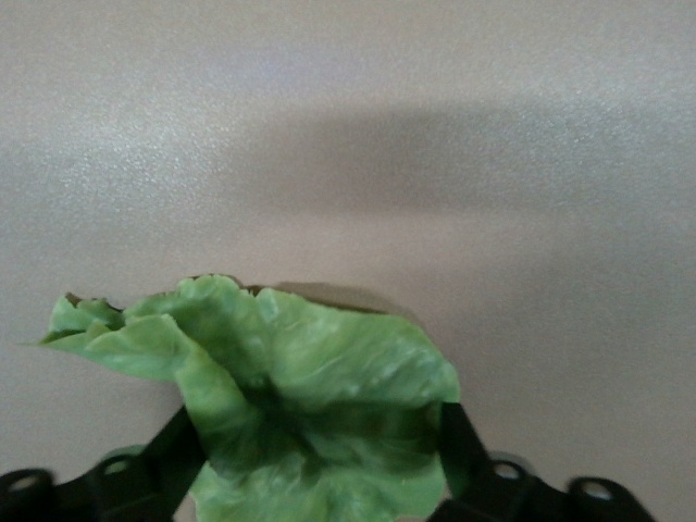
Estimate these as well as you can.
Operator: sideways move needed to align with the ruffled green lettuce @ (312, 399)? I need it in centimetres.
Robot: left by 0.2 cm
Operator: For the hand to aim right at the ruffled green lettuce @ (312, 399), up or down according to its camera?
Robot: up
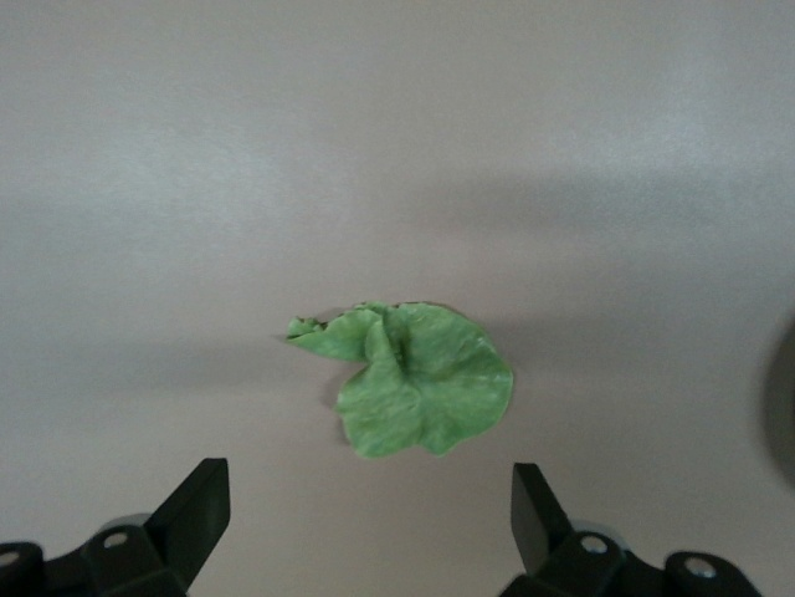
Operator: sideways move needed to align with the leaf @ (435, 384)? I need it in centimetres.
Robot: right by 3.2 cm
